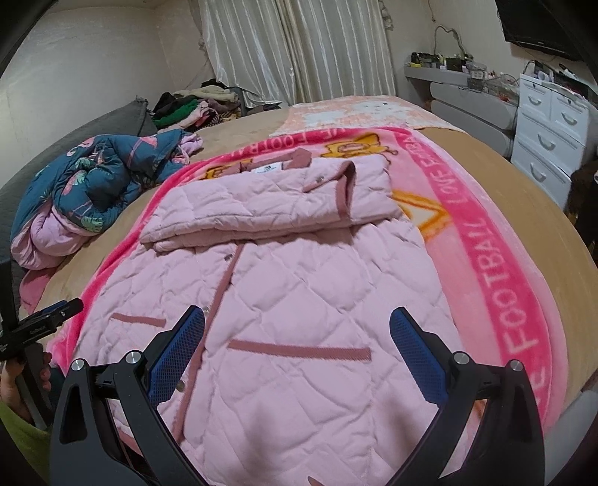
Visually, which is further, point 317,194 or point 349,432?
point 317,194

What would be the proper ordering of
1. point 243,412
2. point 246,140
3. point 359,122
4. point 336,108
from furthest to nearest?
1. point 336,108
2. point 246,140
3. point 359,122
4. point 243,412

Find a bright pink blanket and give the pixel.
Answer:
(497, 258)

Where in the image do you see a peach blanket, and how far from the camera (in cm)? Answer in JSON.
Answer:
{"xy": [359, 112], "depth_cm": 99.1}

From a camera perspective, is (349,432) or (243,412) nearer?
(349,432)

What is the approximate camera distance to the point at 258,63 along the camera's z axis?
206.9 centimetres

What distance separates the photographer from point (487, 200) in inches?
12.84

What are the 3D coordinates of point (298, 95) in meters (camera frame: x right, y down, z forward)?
(0.007, -1.757, 2.284)

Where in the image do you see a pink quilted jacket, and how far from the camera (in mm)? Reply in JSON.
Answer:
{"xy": [269, 209], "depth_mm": 330}

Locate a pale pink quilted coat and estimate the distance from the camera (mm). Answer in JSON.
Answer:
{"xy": [299, 284], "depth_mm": 268}

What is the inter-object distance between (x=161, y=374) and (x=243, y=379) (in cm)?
14.2

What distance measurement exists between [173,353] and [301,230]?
0.27 meters

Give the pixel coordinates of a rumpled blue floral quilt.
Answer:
(93,176)

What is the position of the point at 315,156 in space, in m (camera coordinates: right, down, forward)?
(0.051, -0.255, 0.620)

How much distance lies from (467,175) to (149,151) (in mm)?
1136

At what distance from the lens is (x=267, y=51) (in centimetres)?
194.3

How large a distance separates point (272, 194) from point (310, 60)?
261.9 cm

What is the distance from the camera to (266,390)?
0.563 ft

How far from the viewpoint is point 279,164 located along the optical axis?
0.57m

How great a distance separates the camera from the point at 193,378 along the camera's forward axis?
197 millimetres

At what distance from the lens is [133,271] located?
0.36m

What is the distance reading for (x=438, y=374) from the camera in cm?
6.1
